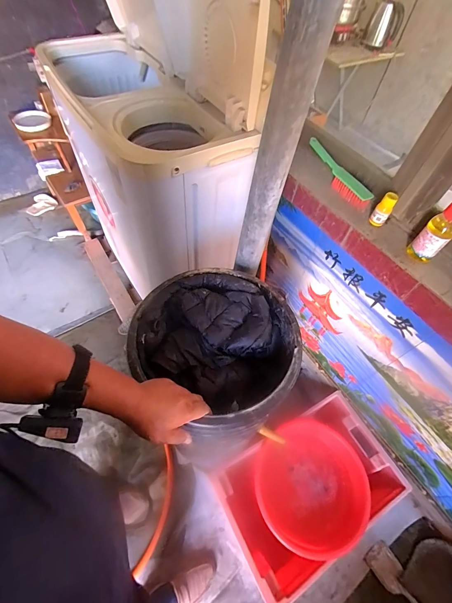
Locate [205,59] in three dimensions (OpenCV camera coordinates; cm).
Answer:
(-5.0, -58.2, 70.5)

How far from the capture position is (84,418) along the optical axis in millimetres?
1183

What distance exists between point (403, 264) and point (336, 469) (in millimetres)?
747

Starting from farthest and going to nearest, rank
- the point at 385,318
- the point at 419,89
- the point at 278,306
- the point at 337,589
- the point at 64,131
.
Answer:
the point at 419,89
the point at 64,131
the point at 337,589
the point at 385,318
the point at 278,306

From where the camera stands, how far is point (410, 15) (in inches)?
57.49

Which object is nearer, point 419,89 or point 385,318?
point 385,318

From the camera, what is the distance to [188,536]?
101.0 centimetres

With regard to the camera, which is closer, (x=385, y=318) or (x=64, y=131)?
(x=385, y=318)

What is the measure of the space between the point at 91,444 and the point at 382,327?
1133 millimetres

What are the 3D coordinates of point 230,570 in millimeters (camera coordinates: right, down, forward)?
(16, 882, 962)

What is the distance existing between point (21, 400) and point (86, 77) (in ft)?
3.798

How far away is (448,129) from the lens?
0.555m

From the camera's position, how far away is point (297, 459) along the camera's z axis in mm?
1046

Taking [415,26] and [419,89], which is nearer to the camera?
[415,26]

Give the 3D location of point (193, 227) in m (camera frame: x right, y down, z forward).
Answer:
(-0.090, -0.203, 0.807)

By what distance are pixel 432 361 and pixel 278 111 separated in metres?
0.710

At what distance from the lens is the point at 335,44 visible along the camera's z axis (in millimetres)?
1552

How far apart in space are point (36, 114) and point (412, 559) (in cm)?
248.2

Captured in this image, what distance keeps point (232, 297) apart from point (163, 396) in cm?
25.3

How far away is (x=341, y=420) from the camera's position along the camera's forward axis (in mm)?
1087

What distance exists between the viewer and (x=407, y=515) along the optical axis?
1.038 metres

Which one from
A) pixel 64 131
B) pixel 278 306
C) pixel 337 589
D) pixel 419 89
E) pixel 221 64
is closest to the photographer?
pixel 278 306

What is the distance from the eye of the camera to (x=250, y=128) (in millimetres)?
636
